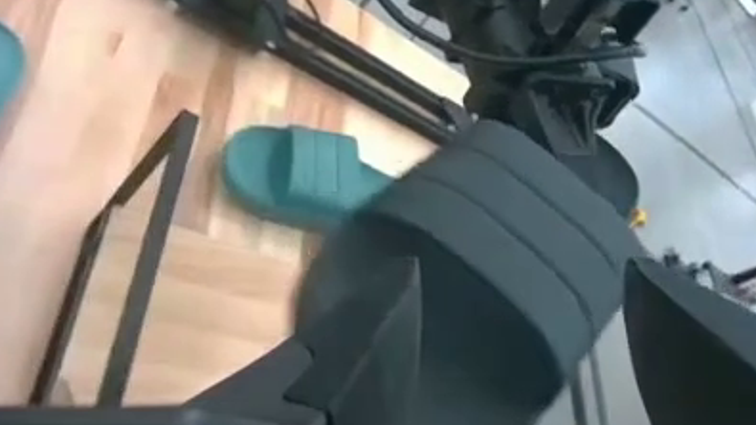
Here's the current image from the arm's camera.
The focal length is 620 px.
[request] lateral offset of the slide seen at (492, 276) from the gripper fingers? Report lengths in centimeters.
[reply] 0.2 centimetres left, more or less.
[request] how far is the slide seen at (492, 276) in front of gripper along the direction its pointing
Report lengths in centimeters.
[reply] Roughly 8.4 centimetres ahead of the tips.
